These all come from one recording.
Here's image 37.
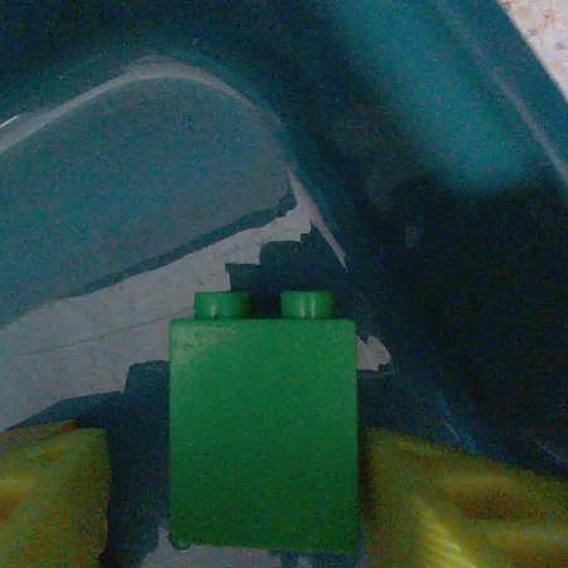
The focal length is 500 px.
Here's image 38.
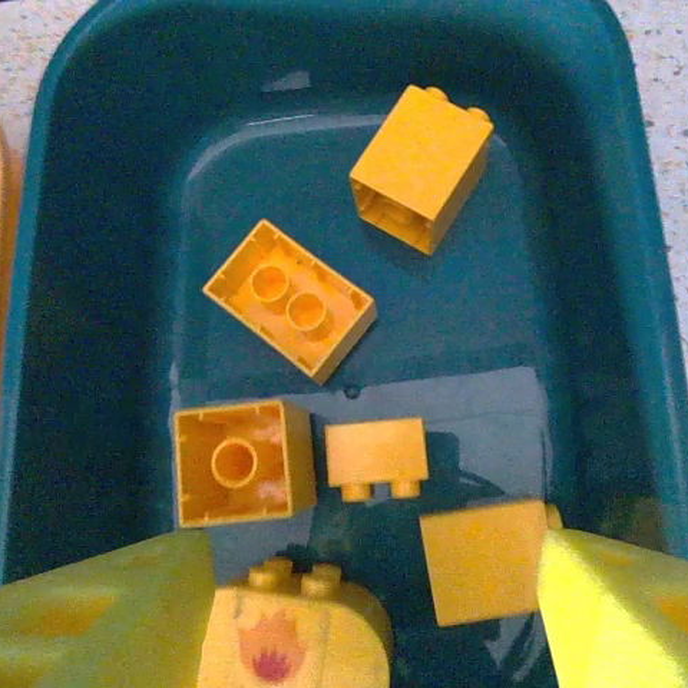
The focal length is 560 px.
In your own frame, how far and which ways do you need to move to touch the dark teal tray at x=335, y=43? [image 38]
Approximately 1.2 centimeters left, 8.1 centimeters up and 14.0 centimeters forward.
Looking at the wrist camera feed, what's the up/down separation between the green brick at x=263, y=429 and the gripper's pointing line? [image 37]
Roughly 1.4 centimeters up.
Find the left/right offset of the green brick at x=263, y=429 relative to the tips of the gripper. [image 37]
Should be 0.5 centimeters right.
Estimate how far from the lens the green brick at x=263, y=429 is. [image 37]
Approximately 8.0 centimeters.
